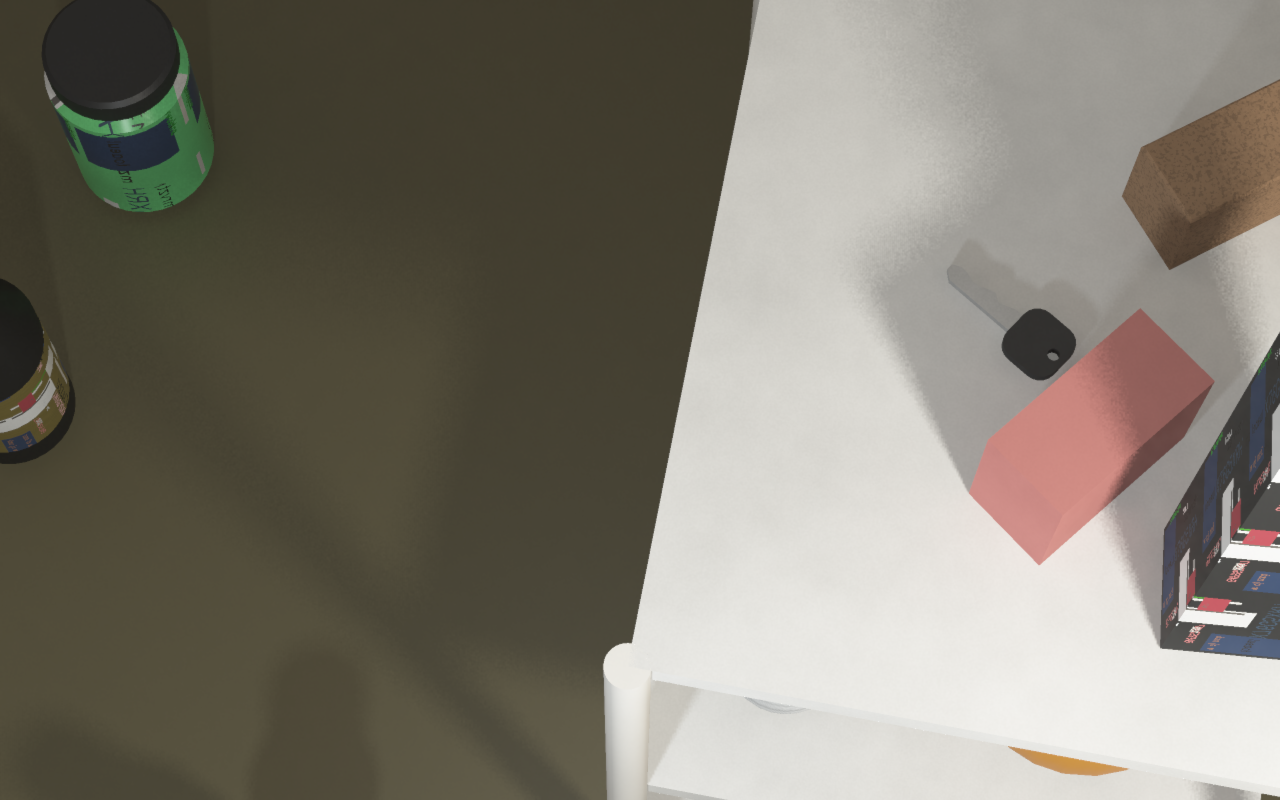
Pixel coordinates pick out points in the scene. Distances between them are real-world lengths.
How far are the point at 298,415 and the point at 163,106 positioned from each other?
5.70 inches

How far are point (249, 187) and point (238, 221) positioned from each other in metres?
0.017

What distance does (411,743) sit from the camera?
1153 mm

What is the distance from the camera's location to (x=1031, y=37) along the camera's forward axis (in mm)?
915

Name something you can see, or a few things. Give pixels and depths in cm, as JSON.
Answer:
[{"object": "jar", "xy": [127, 102], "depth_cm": 114.2}, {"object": "key", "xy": [1020, 329], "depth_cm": 87.4}]

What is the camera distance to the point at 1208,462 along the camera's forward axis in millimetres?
788

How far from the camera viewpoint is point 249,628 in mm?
1170

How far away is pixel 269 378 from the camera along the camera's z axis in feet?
3.968

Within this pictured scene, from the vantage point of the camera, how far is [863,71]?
2.985 feet

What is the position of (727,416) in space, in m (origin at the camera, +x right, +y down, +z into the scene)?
(0.027, 0.005, 0.868)

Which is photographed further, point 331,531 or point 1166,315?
point 331,531

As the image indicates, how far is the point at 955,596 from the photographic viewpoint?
84.7 centimetres

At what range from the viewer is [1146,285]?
88.4cm

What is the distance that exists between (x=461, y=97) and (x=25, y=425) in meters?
0.248

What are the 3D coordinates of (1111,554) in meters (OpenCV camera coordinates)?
(0.144, 0.047, 0.852)

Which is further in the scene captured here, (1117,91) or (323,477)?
(323,477)

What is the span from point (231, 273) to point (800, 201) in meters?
0.405
